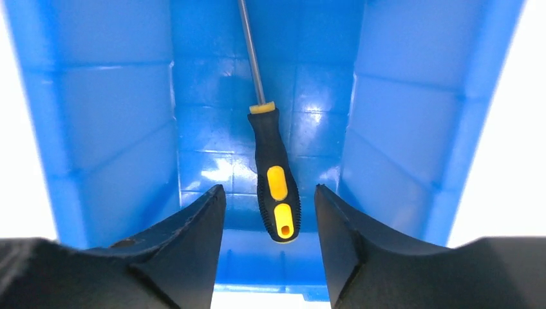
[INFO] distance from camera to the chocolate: no chocolate in view
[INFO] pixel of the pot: can't see any pot
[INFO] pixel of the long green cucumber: long green cucumber not visible
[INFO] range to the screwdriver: 18.6 cm
